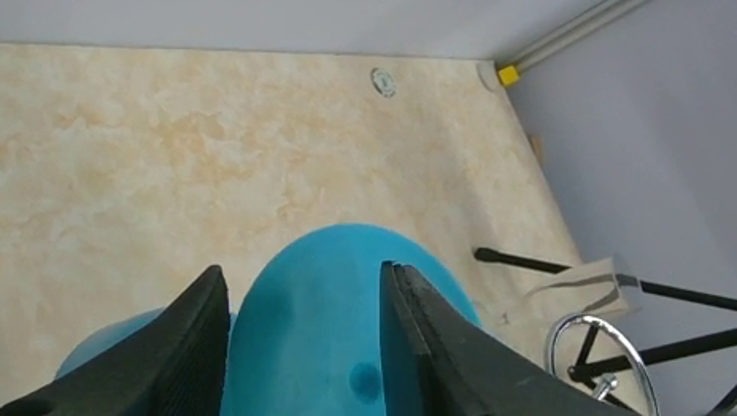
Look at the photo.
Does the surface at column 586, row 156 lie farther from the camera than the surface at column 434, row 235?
yes
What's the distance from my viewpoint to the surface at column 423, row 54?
96.9 cm
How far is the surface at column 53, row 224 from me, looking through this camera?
47.1 cm
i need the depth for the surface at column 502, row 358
9.6 cm
